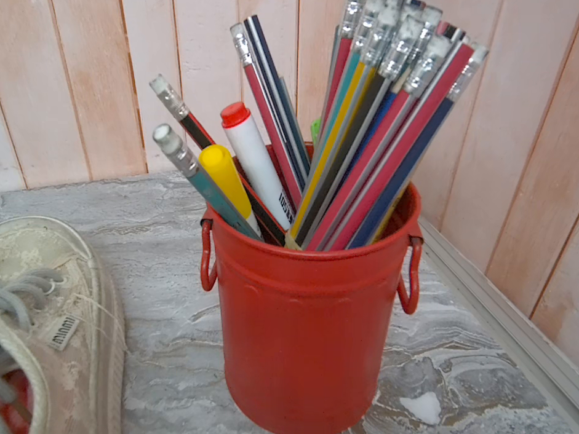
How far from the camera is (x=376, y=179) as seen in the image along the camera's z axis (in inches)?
6.49

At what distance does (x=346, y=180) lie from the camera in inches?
6.70

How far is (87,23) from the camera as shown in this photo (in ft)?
1.293

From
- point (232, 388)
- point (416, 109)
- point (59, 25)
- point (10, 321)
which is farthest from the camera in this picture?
point (59, 25)

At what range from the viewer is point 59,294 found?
0.224m

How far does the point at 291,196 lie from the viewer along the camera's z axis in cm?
21.0

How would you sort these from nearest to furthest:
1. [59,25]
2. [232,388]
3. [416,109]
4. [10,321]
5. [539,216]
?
1. [416,109]
2. [10,321]
3. [232,388]
4. [539,216]
5. [59,25]

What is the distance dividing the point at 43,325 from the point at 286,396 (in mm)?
122

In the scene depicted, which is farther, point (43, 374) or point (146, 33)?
point (146, 33)

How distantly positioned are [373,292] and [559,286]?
229 mm

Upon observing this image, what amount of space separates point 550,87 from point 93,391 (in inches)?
13.94

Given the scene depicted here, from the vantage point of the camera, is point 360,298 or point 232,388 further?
point 232,388

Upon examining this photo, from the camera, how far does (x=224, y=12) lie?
0.425 metres

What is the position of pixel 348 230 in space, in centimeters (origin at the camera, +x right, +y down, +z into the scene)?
(2.4, 0.6, 17.4)

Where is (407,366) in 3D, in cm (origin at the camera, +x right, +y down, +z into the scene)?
(7.1, 8.6, 25.8)

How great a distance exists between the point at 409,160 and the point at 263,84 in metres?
0.086

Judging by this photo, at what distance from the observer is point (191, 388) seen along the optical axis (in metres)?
0.239

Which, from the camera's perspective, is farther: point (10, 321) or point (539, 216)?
point (539, 216)

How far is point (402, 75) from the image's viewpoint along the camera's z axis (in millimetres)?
154

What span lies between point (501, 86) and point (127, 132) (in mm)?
367

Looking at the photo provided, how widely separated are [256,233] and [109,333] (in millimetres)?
111

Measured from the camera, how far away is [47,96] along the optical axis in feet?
1.350

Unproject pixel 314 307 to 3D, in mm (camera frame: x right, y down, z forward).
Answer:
(10, 34, 169)
